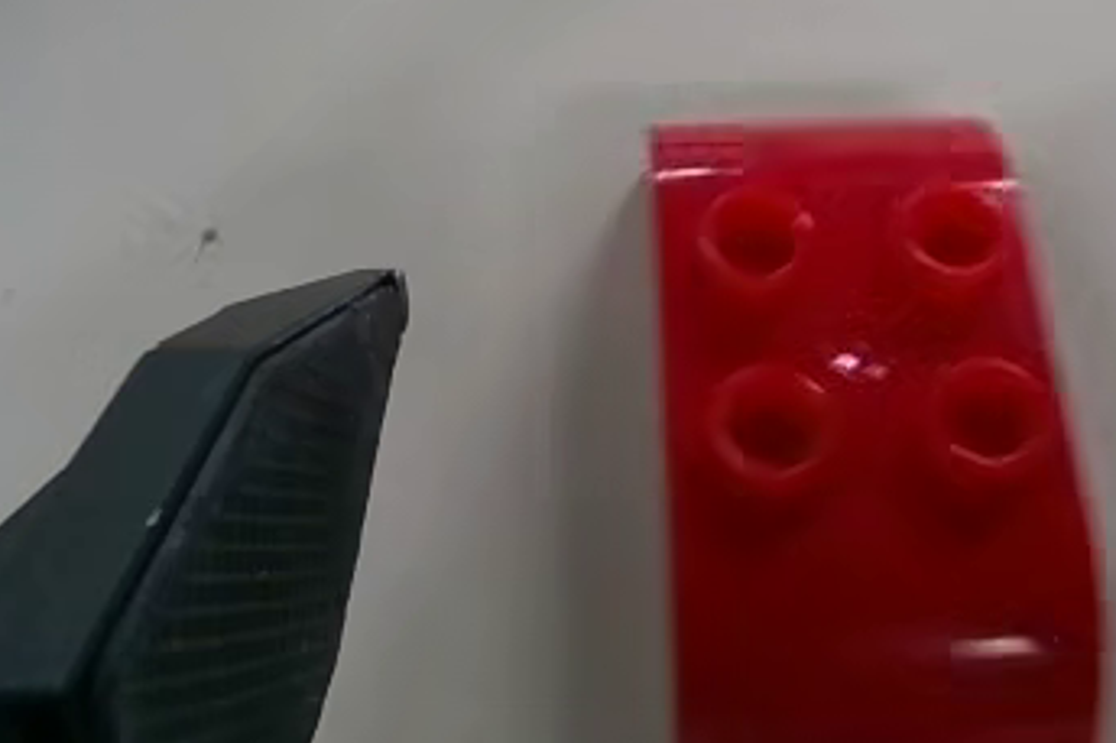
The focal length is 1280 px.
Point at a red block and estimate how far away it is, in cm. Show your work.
Pixel: (884, 553)
Edges: (668, 480), (1073, 463)
Size in pixels = √((1073 − 668)² + (480 − 463)²) = 405 px
True size ≈ 3.1 cm
Depth = focal length × true size ÷ size in pixels = 1280 × 3.1 ÷ 405 = 9.8 cm
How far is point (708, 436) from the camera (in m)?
0.10
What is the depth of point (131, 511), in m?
0.06
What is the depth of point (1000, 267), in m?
0.11
